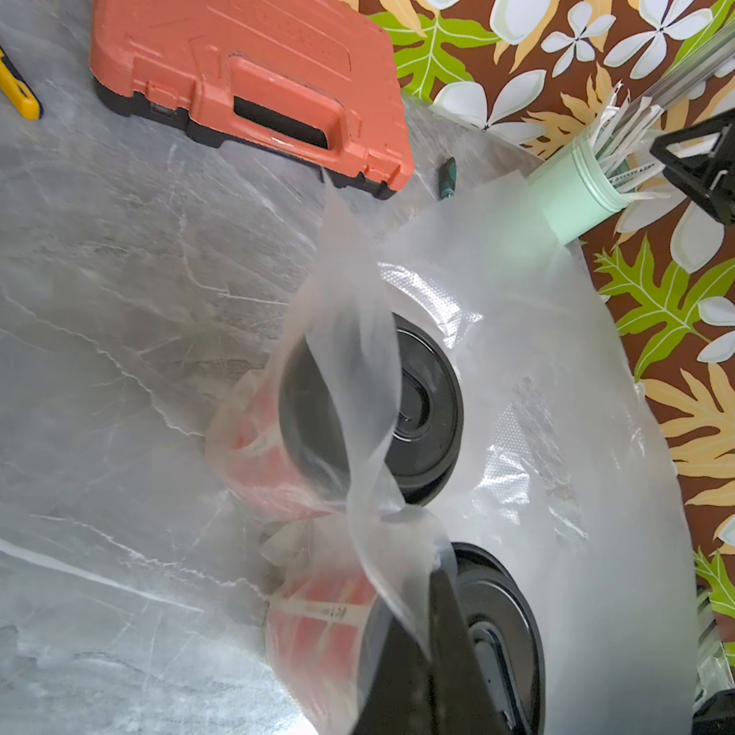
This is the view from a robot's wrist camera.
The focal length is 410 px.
- Distance the end effector must still advance to come level with the orange toolbox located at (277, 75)?
- 35.5 cm
- need to line up on the orange toolbox, how much each way
- Left by 12.5 cm, then up by 13.5 cm
